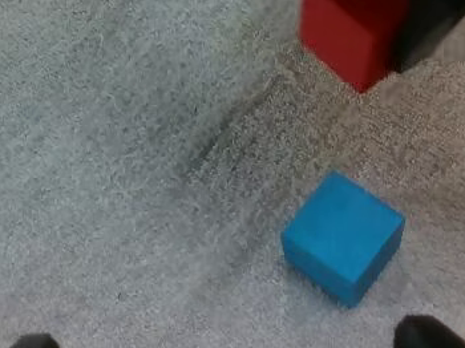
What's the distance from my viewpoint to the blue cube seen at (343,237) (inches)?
14
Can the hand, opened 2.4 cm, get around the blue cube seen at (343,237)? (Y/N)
N
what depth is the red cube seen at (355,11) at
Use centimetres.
30
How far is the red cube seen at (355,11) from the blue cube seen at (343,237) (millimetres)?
106
